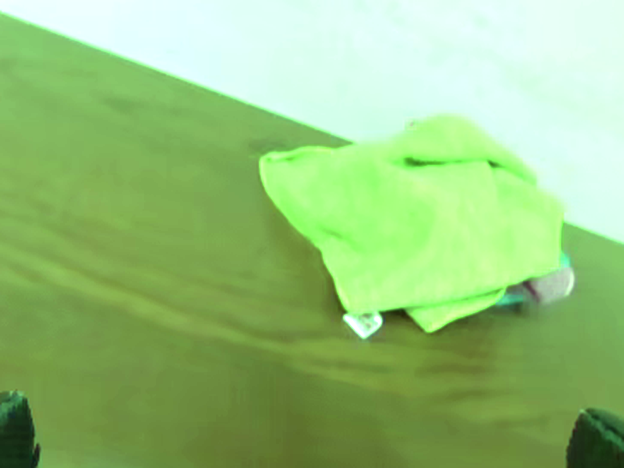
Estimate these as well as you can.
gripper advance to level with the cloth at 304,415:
17 centimetres
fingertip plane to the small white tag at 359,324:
26 centimetres
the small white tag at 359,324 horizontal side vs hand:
Right
